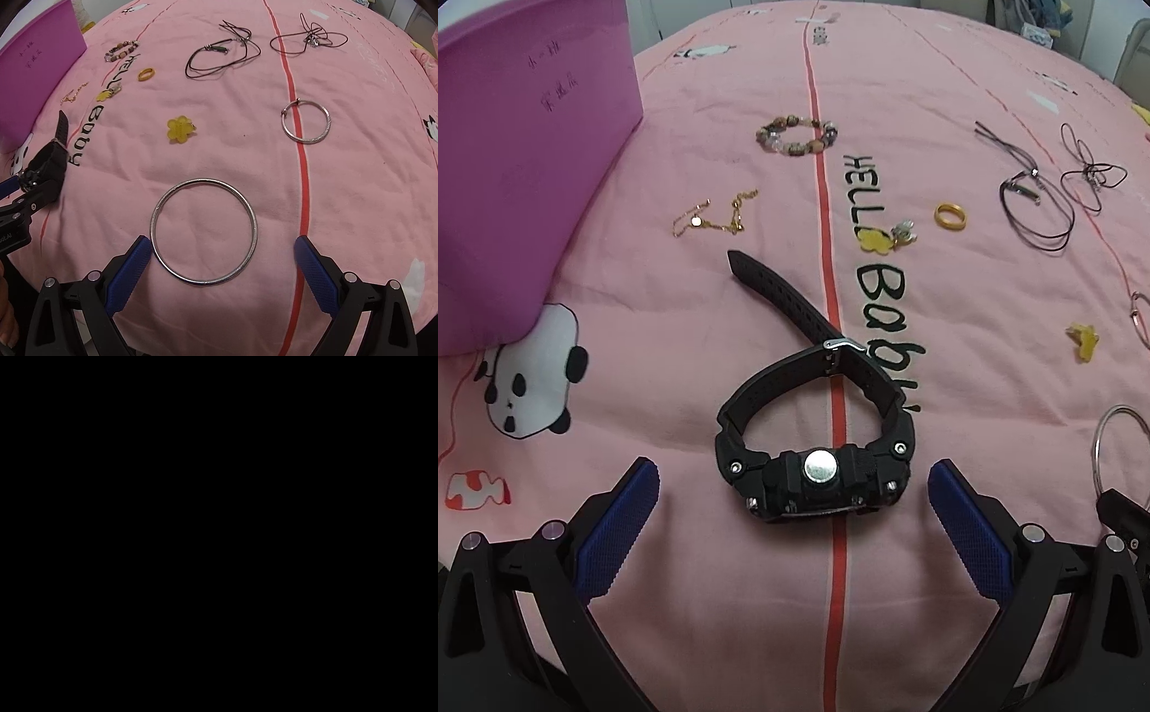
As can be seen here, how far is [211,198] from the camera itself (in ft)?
0.394

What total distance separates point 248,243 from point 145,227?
0.071m

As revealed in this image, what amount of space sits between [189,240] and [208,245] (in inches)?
0.51

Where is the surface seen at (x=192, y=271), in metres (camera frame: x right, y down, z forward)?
(-0.017, 0.059, 0.103)

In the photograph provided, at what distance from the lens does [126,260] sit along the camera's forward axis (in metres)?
0.079

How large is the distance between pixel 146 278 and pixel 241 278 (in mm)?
64

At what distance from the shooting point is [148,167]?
0.435ft

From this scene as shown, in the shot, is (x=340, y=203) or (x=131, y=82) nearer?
(x=340, y=203)

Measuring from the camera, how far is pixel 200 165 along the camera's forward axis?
13.0 cm

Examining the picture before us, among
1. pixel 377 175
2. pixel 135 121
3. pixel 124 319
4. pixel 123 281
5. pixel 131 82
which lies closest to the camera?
pixel 123 281

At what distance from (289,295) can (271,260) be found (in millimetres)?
28

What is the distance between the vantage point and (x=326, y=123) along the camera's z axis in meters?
0.135

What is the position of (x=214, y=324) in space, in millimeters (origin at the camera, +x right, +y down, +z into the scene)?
(-4, 95, 89)

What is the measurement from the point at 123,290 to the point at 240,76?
196 millimetres

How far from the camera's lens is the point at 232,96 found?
0.500 ft

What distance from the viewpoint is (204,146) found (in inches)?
5.32

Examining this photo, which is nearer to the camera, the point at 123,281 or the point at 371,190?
the point at 123,281

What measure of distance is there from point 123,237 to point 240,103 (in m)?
0.143

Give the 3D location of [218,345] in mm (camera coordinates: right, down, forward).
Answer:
(-2, 112, 83)

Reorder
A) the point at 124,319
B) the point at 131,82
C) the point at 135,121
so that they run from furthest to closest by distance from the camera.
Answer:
the point at 131,82 > the point at 135,121 > the point at 124,319

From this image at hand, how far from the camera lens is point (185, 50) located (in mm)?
194

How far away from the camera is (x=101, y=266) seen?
10.5 centimetres
